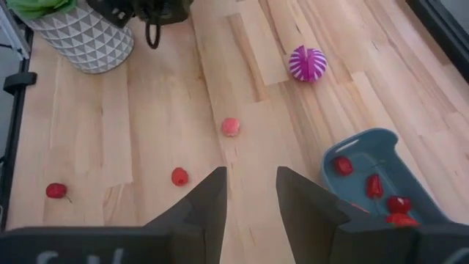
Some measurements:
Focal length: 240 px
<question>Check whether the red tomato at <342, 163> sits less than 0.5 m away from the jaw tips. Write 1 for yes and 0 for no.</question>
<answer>1</answer>
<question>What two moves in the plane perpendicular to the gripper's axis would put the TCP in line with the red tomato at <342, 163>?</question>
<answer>right by 0.134 m / down by 0.091 m</answer>
